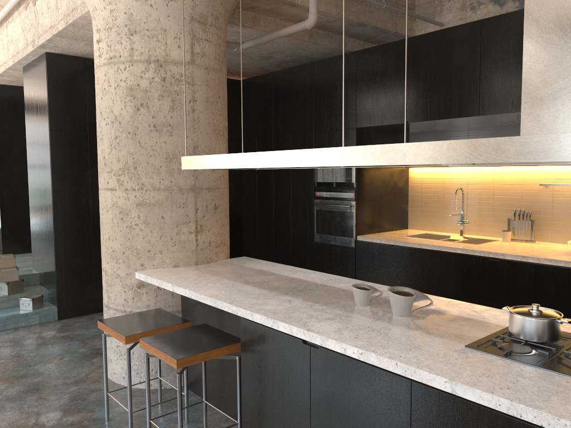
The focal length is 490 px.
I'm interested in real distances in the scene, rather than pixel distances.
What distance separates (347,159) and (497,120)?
314 cm

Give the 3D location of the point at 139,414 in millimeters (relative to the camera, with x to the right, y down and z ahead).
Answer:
(-1020, 1397, 3447)

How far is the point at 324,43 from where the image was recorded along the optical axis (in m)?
5.78

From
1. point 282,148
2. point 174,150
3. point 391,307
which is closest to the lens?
point 391,307

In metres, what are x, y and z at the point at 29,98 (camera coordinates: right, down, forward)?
(-3.13, -1.41, 6.04)

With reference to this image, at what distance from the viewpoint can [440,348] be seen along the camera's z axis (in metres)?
2.02

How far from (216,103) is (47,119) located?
2.64 meters

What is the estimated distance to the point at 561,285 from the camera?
4.00 meters

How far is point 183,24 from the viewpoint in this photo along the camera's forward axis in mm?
3395

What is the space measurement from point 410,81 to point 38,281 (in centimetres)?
500

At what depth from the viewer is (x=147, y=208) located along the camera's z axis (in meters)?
3.74

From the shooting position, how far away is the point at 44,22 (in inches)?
195

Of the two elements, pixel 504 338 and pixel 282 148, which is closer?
pixel 504 338

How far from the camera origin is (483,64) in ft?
14.4

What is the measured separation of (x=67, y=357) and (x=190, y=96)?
266cm

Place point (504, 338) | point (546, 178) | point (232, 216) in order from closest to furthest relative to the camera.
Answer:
point (504, 338)
point (546, 178)
point (232, 216)

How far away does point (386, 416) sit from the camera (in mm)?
1934

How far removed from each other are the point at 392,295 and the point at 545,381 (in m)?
0.85

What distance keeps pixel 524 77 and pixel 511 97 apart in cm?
275

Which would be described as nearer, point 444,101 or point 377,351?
point 377,351

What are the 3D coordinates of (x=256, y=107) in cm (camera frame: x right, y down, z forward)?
(-41, -148, 689)

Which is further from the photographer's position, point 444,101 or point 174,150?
point 444,101

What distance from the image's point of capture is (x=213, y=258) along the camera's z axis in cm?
401
